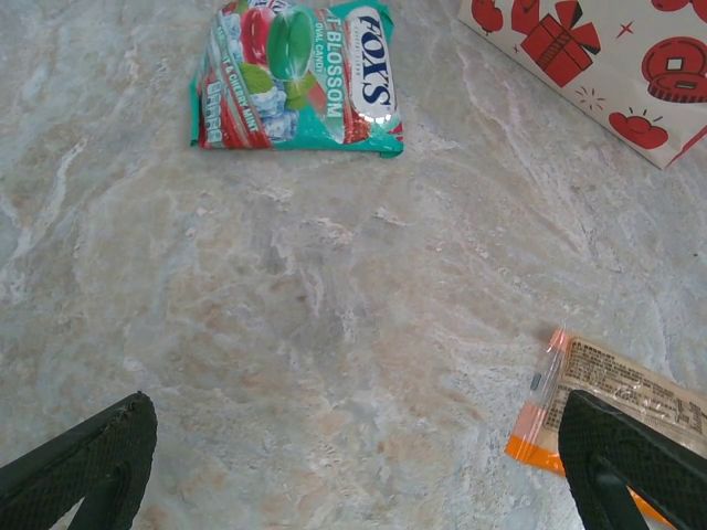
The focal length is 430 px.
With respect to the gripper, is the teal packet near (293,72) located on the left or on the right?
Left
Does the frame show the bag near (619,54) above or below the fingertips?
Above
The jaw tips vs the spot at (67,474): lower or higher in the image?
Higher
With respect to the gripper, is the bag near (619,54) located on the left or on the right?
Right
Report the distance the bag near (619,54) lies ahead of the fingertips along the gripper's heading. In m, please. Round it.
Approximately 0.24 m
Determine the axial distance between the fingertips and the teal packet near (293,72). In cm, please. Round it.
Approximately 25 cm
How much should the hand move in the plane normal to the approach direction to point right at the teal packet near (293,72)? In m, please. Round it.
0.04 m to the left, then 0.06 m up
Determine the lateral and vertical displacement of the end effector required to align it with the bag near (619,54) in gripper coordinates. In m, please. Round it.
0.17 m to the right, then 0.07 m up
